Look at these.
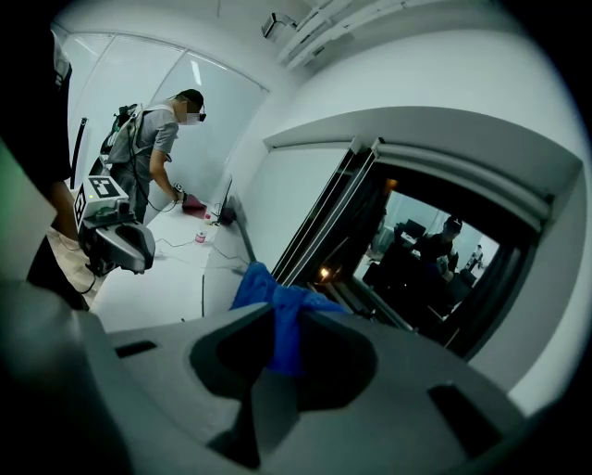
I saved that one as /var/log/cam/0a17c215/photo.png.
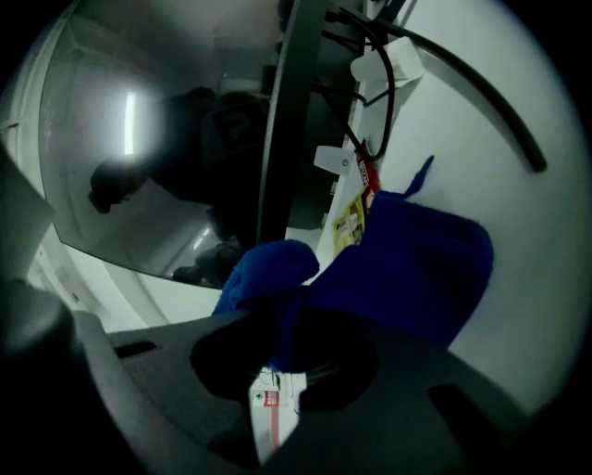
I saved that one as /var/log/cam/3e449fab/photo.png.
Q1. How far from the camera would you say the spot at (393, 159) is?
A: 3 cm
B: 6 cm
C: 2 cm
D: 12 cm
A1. D: 12 cm

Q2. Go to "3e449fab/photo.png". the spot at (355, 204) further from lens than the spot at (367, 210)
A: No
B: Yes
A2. B: Yes

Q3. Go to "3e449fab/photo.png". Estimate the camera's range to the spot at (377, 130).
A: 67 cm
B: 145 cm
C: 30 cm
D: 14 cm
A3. D: 14 cm

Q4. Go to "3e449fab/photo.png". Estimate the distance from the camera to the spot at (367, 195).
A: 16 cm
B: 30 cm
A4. A: 16 cm

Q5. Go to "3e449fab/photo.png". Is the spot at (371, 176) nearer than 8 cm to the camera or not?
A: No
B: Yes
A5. A: No

